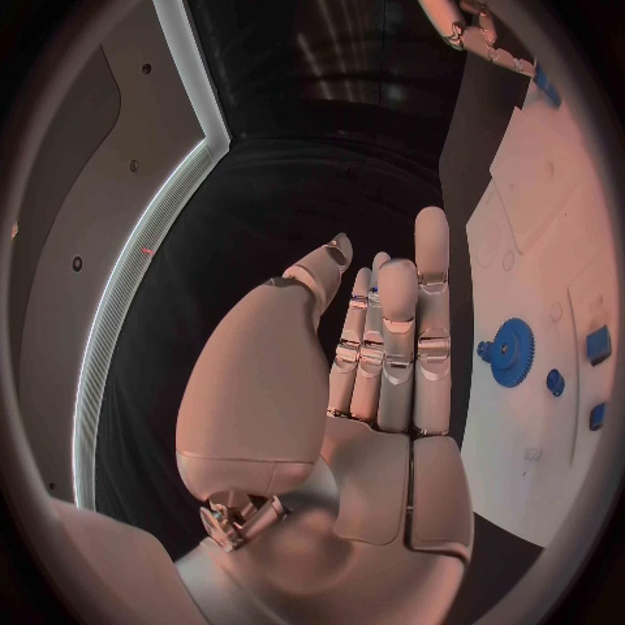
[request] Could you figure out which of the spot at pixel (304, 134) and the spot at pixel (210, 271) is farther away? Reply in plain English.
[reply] The spot at pixel (304, 134) is more distant.
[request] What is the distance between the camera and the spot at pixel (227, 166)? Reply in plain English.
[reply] 1.165 m or so.
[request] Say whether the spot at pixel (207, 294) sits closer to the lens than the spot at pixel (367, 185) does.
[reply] Yes
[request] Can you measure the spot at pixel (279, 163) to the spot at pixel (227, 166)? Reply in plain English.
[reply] roughly 0.523 m
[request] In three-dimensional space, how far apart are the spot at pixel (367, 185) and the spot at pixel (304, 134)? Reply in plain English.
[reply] About 0.778 m.
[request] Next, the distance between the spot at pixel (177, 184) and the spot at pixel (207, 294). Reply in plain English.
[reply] About 1.008 m, straight-line.
